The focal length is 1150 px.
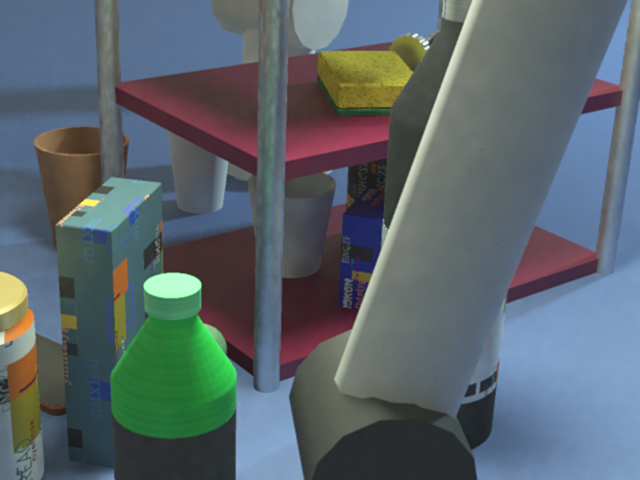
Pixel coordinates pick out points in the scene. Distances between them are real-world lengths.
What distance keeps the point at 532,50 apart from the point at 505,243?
0.081m

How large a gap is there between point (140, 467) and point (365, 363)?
17.9 cm

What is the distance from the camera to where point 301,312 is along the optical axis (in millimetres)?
958

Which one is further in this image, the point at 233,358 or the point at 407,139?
the point at 233,358

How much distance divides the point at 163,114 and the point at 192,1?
1302mm

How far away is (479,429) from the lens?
80.3 centimetres

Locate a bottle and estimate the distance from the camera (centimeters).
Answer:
[173,393], 60.3 centimeters

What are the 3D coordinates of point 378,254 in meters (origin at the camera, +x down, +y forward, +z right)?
(0.012, 0.941, 0.048)

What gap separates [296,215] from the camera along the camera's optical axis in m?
0.987

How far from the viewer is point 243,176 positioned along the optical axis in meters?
1.276

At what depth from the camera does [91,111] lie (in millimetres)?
1502

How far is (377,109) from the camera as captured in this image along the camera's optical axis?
917mm

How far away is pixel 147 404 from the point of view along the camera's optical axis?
23.76 inches

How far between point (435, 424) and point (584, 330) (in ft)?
1.702

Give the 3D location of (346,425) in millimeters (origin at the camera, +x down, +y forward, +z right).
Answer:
(79, 492, 11)

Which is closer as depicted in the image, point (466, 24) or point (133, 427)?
point (466, 24)

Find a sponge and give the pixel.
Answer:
(361,81)

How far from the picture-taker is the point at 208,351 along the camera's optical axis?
61.7cm

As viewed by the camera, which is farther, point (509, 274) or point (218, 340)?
point (218, 340)
